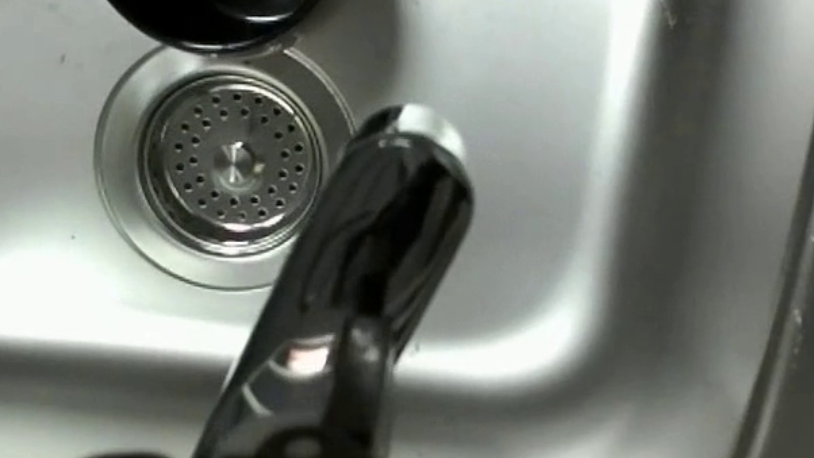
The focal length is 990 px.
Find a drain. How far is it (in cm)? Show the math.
Pixel: (231, 133)
Opposite edges: (231, 74), (231, 253)
Size in pixels = 253 - 74 = 179 px
Real size ≈ 8.5 cm
Distance = focal length · real size / size in pixels = 990 · 8.5 / 179 = 47.0 cm
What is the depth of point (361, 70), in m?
0.457
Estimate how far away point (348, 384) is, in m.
0.133
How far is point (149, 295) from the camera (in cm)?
48.7
